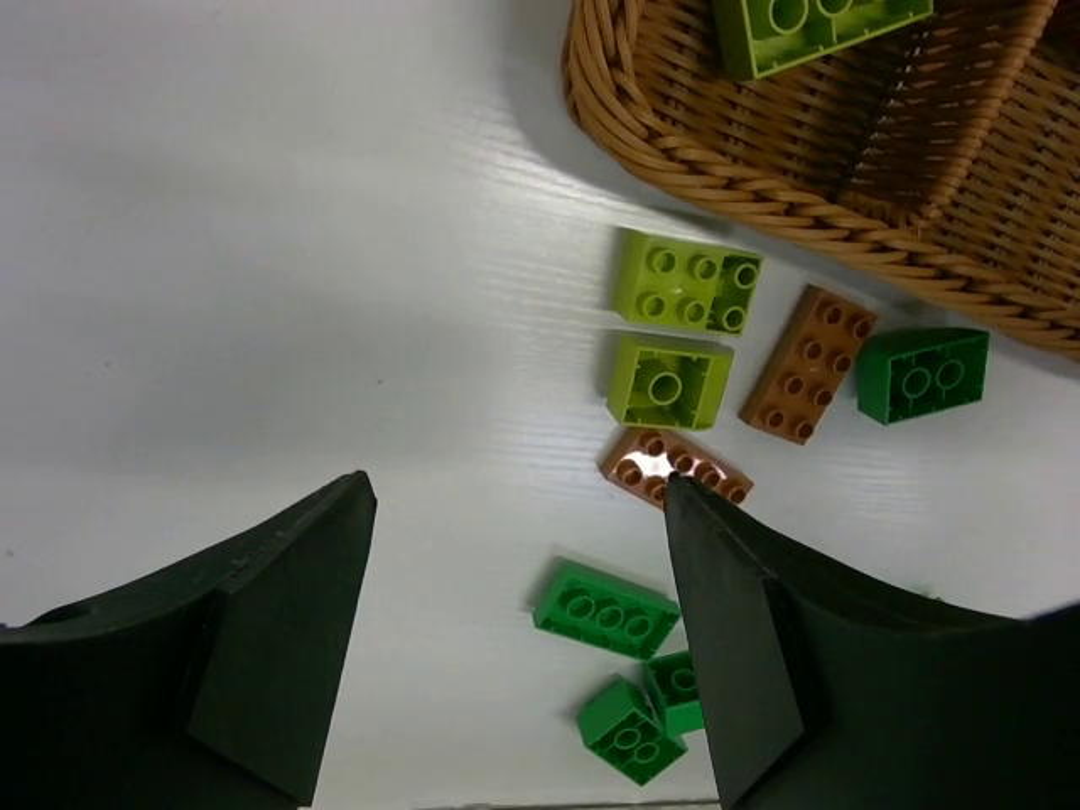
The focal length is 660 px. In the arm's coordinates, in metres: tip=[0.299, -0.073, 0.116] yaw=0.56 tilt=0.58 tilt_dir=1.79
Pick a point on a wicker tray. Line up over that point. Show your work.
Wicker tray: at (928, 176)
Spot straight below the gripper: (465, 362)
Offset right in the image ≈ 0.143 m
Offset up in the image ≈ 0.066 m
Image right, in the arm's axes = (cos(yaw), sin(yaw)) = (cos(0.56), sin(0.56)) = (0.847, 0.531)
Image up, in the arm's axes = (-sin(yaw), cos(yaw)) = (-0.531, 0.847)
Move = offset right × image right + offset up × image up = 0.143 × (0.847, 0.531) + 0.066 × (-0.531, 0.847) = (0.086, 0.132) m
Target = tip + move = (0.299, -0.073) + (0.086, 0.132) = (0.385, 0.059) m
Distance to move = √(0.086² + 0.132²) = 0.158 m
Lined up before the move (within 0.02 m)? 0.158 ≥ 0.02, so no
